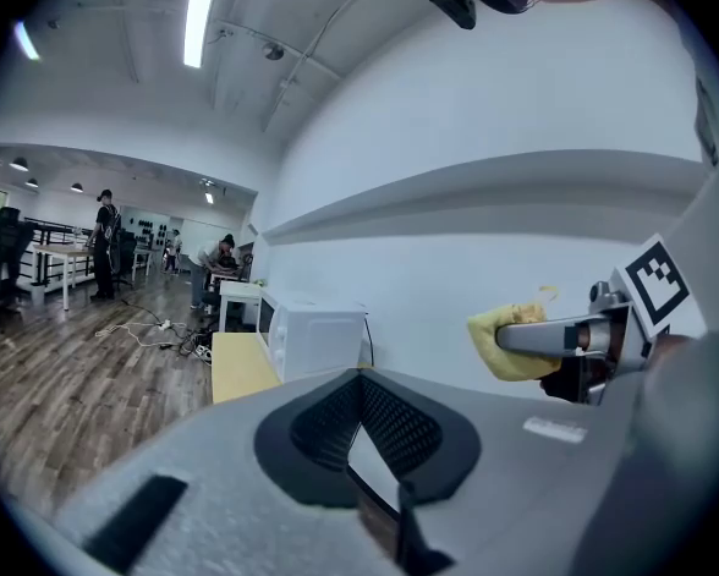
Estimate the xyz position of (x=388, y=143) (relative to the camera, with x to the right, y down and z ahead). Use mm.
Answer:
(127, -619, 663)

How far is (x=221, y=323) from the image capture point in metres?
1.550

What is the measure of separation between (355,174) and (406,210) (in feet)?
1.043

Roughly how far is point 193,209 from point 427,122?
664.6 centimetres

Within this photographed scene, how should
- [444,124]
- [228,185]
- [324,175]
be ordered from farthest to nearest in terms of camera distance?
[228,185] → [324,175] → [444,124]

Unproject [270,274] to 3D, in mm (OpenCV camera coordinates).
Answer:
(-1142, -170, 2229)

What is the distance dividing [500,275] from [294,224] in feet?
5.187

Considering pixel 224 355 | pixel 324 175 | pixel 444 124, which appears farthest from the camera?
pixel 324 175

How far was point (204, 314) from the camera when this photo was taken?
259.6cm

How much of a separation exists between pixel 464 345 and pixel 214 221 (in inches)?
265.38

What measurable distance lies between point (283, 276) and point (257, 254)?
95.7 centimetres

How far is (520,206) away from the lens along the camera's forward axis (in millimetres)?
437

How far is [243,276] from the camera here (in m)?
2.554

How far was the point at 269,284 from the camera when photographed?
221.7cm

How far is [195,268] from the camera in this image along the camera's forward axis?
104.18 inches

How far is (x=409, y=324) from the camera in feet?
2.318

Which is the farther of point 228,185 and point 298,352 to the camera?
point 228,185

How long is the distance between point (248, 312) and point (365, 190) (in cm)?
270.4

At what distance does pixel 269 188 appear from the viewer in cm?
245.7

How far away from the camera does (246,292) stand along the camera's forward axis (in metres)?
1.639

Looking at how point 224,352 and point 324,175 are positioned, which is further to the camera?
point 324,175

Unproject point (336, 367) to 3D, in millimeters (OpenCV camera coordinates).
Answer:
(-82, 293, 647)
